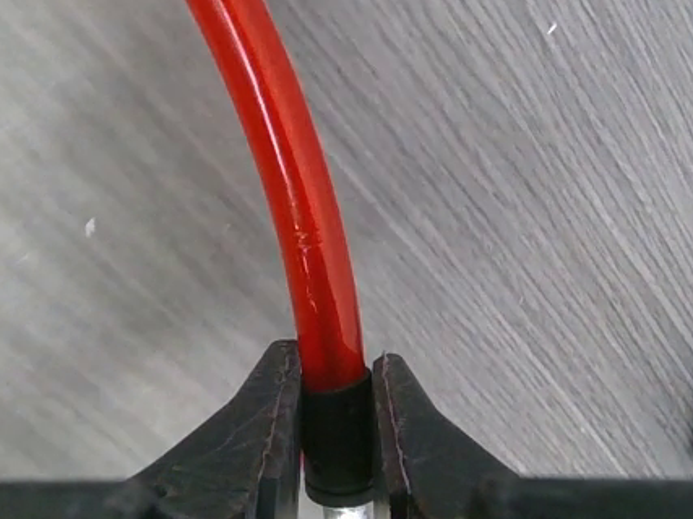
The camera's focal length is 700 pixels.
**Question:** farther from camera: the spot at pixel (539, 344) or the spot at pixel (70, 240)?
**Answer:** The spot at pixel (539, 344)

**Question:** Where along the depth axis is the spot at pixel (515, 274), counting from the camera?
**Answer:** 201 millimetres

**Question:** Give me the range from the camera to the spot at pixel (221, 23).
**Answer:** 106 millimetres

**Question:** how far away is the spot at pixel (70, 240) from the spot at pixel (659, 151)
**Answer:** 162 millimetres

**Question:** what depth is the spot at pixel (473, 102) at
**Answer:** 181 millimetres

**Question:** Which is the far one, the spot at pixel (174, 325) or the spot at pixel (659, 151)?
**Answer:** The spot at pixel (659, 151)

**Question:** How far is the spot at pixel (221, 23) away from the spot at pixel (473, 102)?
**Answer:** 91 millimetres

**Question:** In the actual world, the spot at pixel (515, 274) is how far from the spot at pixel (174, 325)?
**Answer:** 96 millimetres

